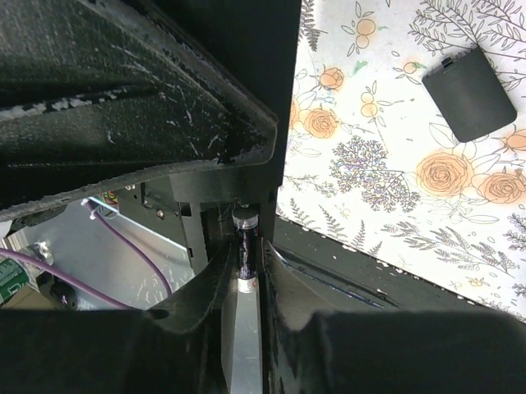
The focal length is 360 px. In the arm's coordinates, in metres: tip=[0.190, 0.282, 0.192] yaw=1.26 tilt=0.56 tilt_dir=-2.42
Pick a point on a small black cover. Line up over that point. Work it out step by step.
Small black cover: pixel (463, 86)
Spot straight below the gripper: (359, 107)
Offset right in the image ≈ 0.068 m
Offset up in the image ≈ 0.028 m
Image right, in the arm's axes = (cos(yaw), sin(yaw)) = (cos(1.26), sin(1.26)) = (0.306, 0.952)
Image up, in the arm's axes = (-sin(yaw), cos(yaw)) = (-0.952, 0.306)
Move = offset right × image right + offset up × image up = 0.068 × (0.306, 0.952) + 0.028 × (-0.952, 0.306) = (-0.006, 0.073) m
Goal = tip + move = (0.190, 0.282) + (-0.006, 0.073) = (0.184, 0.355) m
Distance to move = √((-0.006)² + 0.073²) = 0.073 m
Lined up before the move (within 0.02 m)? 0.073 ≥ 0.02, so no
